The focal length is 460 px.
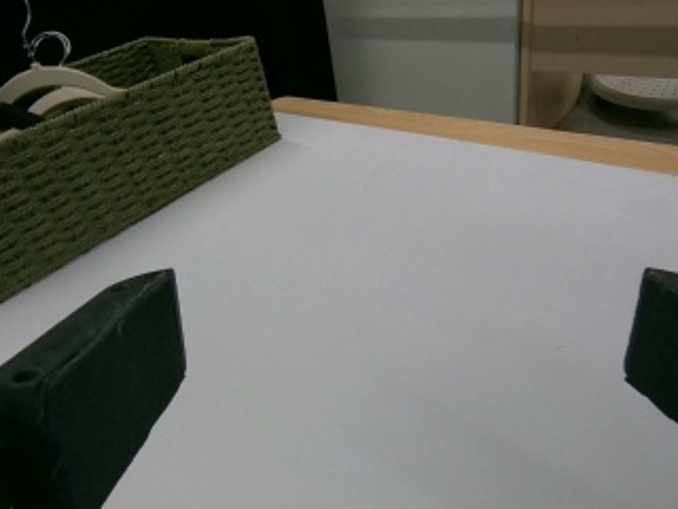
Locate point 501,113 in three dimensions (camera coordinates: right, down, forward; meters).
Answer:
(0.545, -0.473, 1.516)

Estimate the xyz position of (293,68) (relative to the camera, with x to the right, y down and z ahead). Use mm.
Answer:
(-147, -608, 1514)

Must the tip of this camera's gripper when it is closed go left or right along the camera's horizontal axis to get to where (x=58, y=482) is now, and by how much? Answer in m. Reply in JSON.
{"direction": "left", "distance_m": 0.050}

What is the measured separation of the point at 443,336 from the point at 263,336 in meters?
0.122

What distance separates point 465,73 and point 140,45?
1135mm

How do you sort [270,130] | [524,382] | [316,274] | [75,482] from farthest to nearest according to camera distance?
1. [270,130]
2. [316,274]
3. [524,382]
4. [75,482]

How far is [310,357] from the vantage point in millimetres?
296

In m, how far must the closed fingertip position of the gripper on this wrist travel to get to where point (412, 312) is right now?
0.202

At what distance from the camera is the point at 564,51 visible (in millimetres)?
1320

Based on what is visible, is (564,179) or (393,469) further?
(564,179)

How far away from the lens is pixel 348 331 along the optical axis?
0.306 meters

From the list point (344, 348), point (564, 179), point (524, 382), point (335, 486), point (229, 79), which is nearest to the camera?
point (335, 486)

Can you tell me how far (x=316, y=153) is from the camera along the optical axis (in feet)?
1.759

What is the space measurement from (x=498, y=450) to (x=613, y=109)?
1.951m

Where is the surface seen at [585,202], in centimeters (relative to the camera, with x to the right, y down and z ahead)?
(20.1, -4.2, 36.3)

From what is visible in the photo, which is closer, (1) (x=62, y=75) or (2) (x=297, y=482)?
(2) (x=297, y=482)

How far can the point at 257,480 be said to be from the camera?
23.8 centimetres

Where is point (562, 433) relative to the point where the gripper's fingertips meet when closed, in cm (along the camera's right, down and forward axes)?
(9.6, 8.2, 11.0)

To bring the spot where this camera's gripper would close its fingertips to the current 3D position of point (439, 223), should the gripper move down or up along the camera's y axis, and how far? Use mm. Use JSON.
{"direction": "up", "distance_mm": 32}

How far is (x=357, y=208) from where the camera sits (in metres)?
0.424

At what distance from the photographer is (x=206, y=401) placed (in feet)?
0.931

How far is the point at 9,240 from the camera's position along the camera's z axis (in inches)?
16.01

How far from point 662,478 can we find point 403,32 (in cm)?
162.1

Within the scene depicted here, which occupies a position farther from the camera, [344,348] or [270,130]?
[270,130]

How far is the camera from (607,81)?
1.681 metres

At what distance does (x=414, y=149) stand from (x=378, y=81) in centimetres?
136.0

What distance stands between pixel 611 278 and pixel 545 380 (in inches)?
3.81
